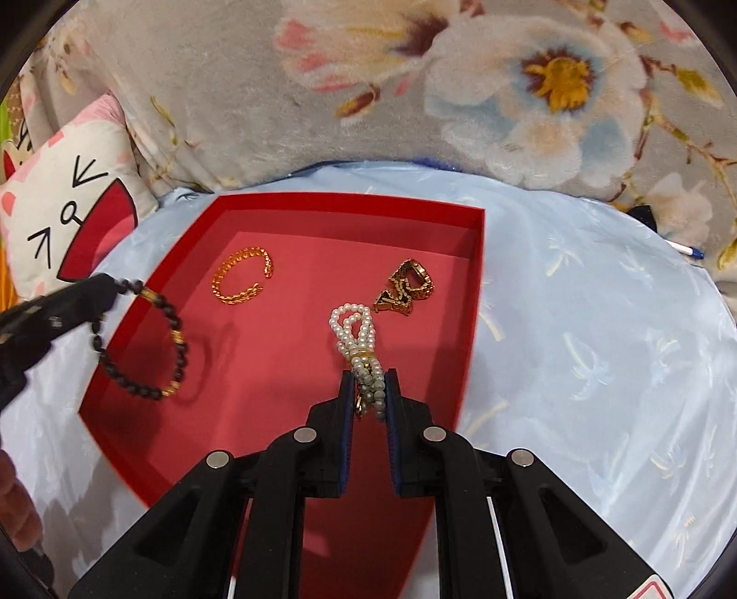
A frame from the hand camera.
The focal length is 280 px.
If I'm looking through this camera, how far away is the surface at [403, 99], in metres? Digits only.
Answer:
0.218
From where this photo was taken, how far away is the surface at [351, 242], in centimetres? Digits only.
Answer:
23.4
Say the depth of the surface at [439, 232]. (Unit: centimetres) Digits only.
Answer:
19.8
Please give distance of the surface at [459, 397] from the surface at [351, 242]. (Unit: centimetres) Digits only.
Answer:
16.2
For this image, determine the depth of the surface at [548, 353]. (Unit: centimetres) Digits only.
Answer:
15.7
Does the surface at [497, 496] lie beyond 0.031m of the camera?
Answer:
Yes
